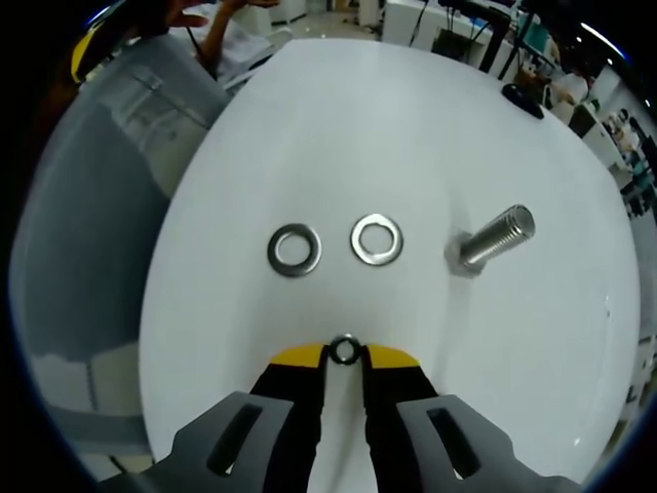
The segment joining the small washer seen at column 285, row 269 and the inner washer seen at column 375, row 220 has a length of 3 inches.
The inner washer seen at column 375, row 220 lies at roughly 6 inches from the camera.
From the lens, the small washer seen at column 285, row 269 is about 5 inches away.
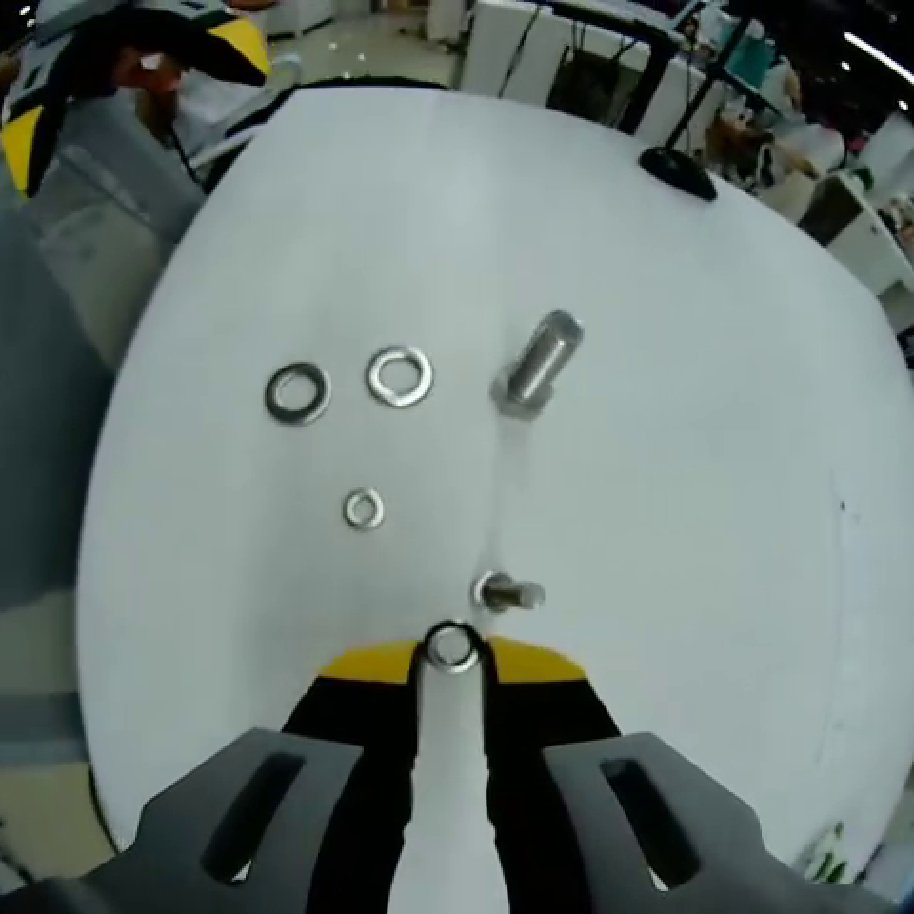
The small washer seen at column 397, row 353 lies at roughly 8 inches from the camera.
